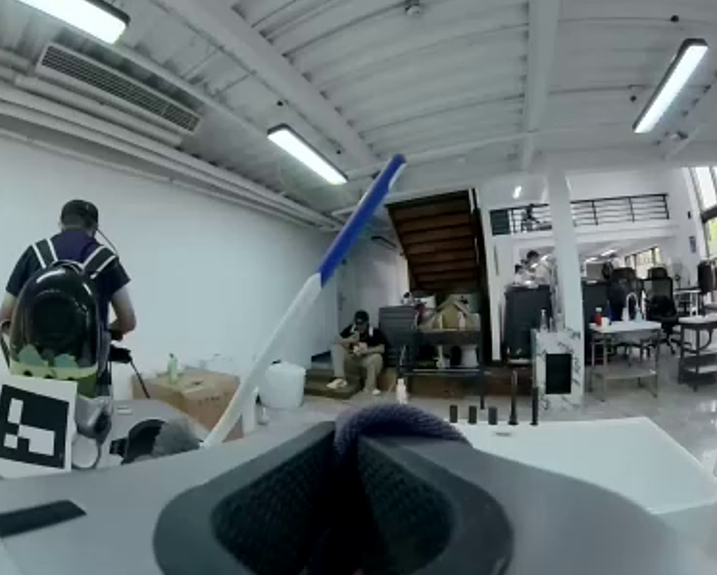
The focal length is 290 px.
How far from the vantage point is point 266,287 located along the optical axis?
349.5 cm

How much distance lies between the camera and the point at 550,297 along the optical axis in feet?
10.187

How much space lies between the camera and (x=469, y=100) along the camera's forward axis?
7.341 ft

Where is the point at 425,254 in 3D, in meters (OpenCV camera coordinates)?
(1.019, -0.491, 4.320)

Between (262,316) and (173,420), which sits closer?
(173,420)

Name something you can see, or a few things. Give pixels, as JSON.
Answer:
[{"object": "cloth", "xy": [396, 420]}]

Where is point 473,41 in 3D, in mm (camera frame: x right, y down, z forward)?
(825, -1703, 1581)

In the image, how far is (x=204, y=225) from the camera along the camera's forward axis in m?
2.793

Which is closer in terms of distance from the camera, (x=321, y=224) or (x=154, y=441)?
(x=154, y=441)

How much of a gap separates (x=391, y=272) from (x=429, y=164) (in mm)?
1888

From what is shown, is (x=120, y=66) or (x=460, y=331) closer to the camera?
(x=120, y=66)

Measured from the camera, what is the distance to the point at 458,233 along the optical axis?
13.172 feet

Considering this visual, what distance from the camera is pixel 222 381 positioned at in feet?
6.648

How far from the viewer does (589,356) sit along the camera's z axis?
2768mm

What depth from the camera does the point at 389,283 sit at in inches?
184.68

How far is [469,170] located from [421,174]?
0.577m

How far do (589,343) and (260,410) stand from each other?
3.680 metres

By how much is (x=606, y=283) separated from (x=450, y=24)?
10.484ft
